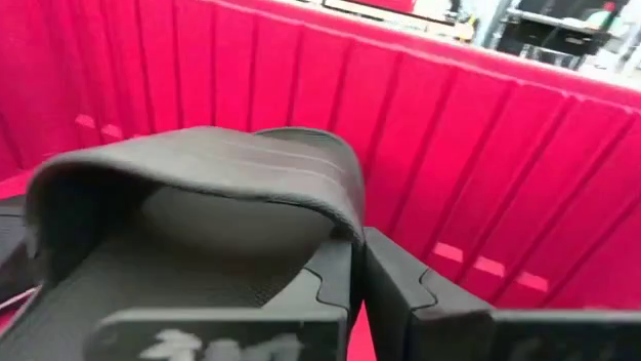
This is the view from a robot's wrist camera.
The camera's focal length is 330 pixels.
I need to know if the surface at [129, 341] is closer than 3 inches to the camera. yep
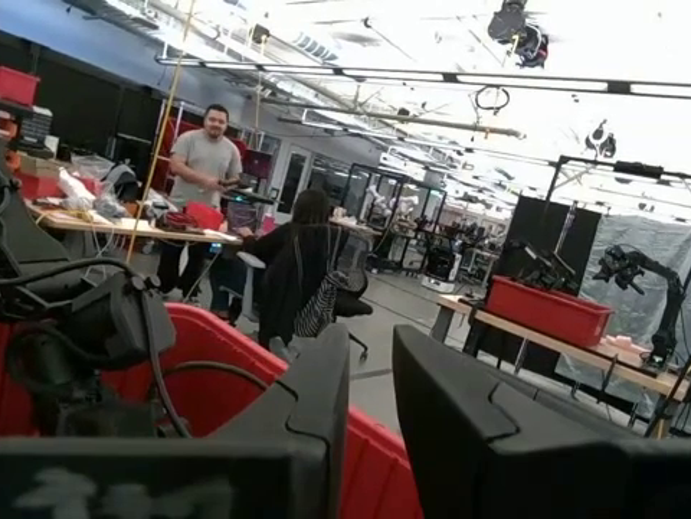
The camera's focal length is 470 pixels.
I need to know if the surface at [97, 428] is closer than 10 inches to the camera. nope
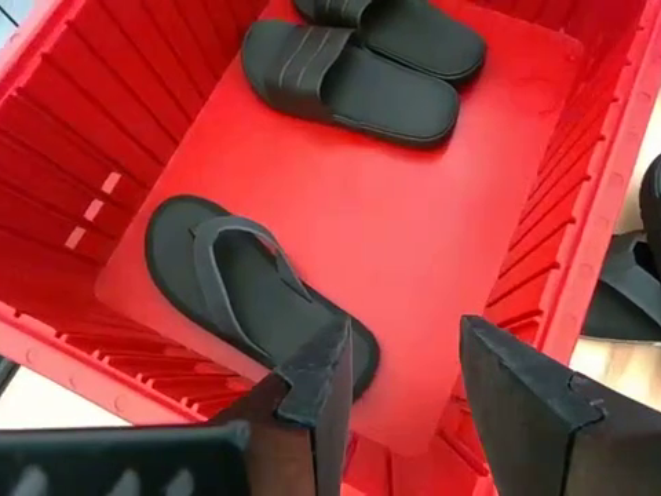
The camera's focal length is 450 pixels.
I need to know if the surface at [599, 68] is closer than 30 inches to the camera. yep
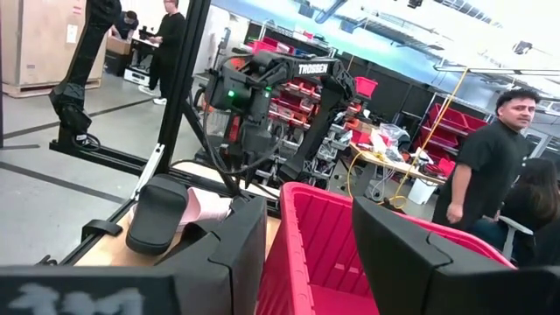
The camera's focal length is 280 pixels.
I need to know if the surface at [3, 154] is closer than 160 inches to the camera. yep
